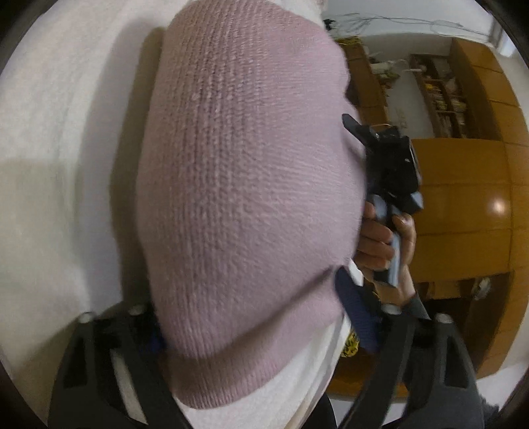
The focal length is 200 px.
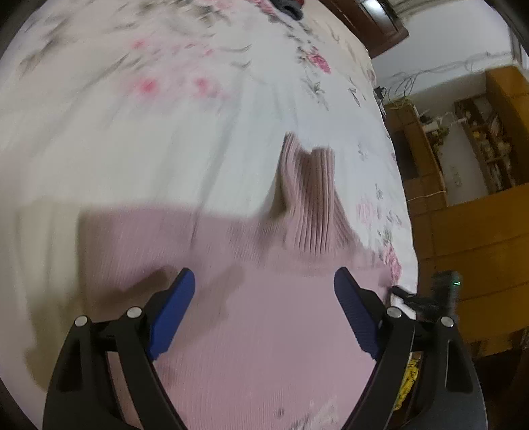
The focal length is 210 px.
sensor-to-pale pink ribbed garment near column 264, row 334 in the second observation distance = 0.173 m
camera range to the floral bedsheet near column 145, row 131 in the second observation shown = 0.138 m
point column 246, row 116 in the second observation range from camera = 0.223 m
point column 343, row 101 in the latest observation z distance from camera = 0.460 m
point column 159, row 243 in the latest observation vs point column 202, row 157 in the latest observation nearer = point column 159, row 243 in the latest observation
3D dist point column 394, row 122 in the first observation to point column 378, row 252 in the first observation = 2.213 m
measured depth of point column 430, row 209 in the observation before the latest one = 1.123 m
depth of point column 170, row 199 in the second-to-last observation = 0.069 m
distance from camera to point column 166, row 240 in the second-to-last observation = 0.070 m
